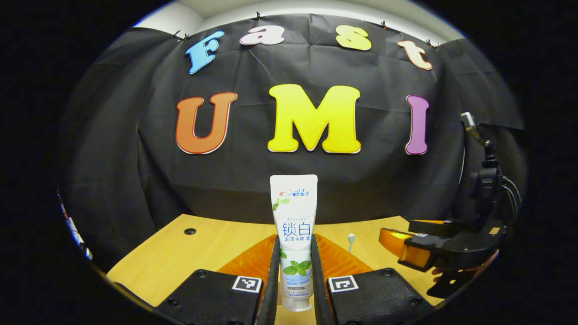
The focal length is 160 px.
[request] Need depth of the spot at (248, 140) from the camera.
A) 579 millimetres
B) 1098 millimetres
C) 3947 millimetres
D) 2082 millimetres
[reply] A
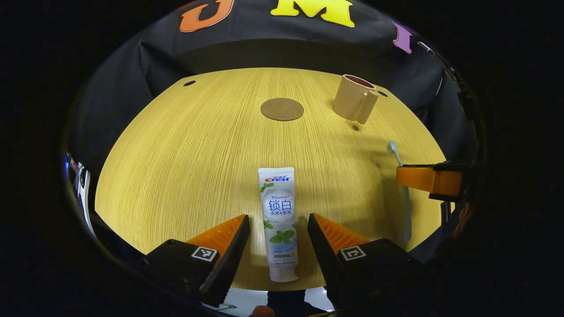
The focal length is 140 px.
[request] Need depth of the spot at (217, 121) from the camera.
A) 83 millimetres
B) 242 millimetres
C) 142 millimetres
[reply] B
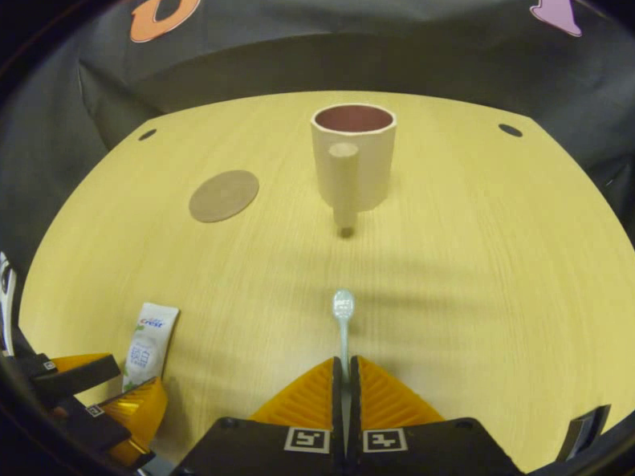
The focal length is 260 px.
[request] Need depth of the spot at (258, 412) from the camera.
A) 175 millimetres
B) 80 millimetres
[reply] B
